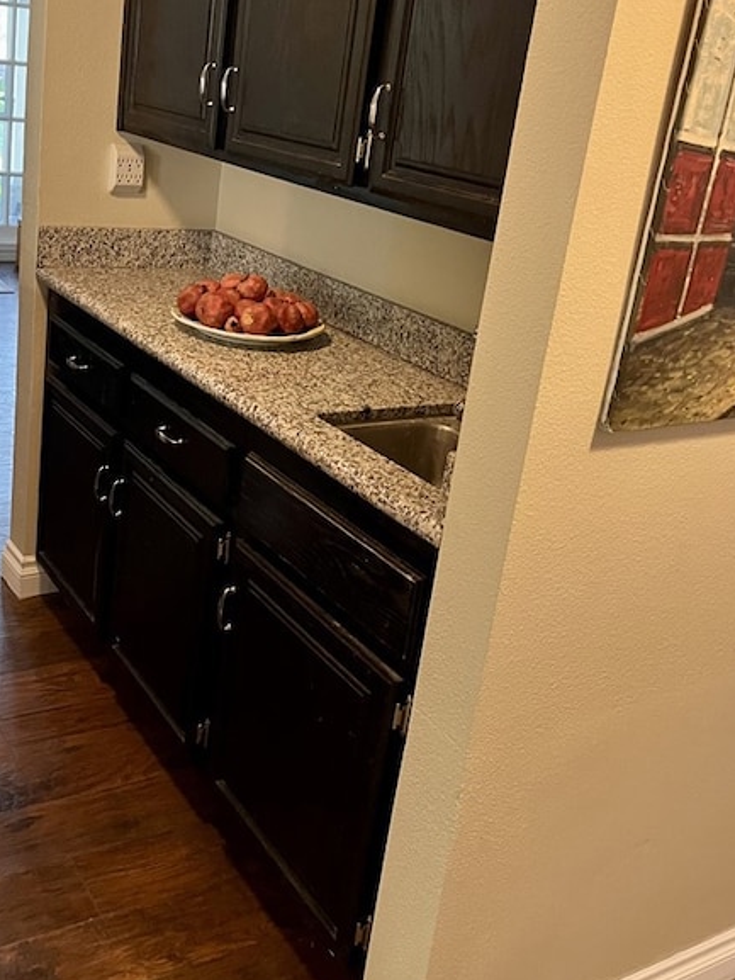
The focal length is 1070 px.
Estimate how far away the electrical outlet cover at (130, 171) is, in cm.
281.8
